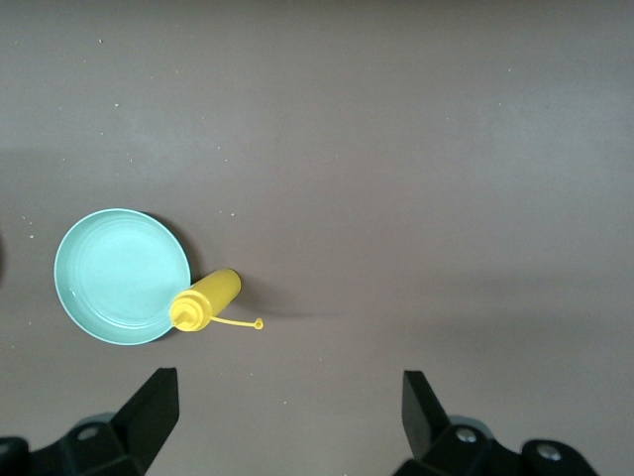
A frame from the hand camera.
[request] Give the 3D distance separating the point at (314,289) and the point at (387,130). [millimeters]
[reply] about 245 mm
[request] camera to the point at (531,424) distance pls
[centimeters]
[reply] about 56.6 cm
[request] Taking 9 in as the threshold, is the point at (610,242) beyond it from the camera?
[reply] yes
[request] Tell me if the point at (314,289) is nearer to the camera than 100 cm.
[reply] yes
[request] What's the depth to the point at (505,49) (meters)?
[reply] about 0.508 m
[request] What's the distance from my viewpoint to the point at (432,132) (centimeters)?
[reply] about 52.4 cm
